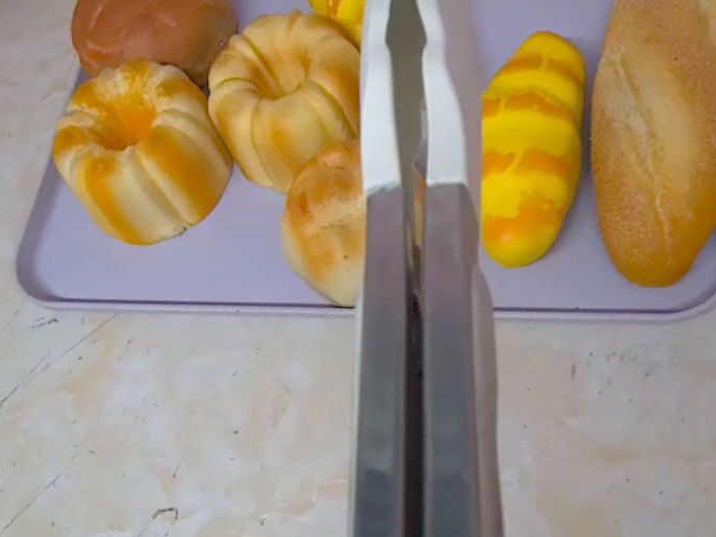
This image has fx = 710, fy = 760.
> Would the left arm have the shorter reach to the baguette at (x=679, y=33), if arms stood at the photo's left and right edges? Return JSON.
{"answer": "no"}
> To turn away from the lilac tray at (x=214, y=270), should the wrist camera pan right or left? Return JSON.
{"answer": "right"}
